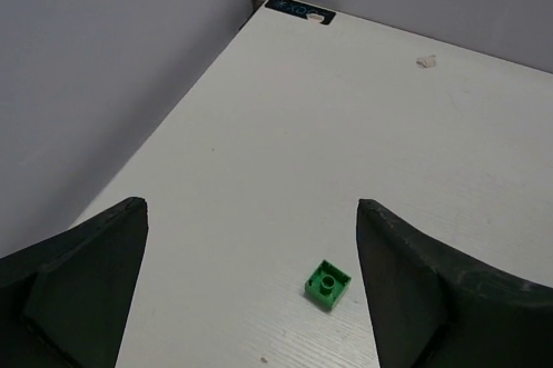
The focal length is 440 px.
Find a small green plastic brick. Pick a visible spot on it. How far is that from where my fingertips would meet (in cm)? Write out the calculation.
Where the fingertips would meet: at (249, 207), depth ≈ 14.9 cm
Small green plastic brick: at (326, 285), depth ≈ 42.3 cm
Forward = object depth - fingertip depth = 42.3 - 14.9 = 27.4 cm
Right of the fingertips ≈ 6.4 cm
Down from the fingertips ≈ 10.6 cm
Total distance = √(forward² + right² + down²) = √(27.4² + 6.4² + 10.6²) = 30.1 cm
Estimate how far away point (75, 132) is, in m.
0.485
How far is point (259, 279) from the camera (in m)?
0.436
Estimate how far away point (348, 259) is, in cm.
44.3
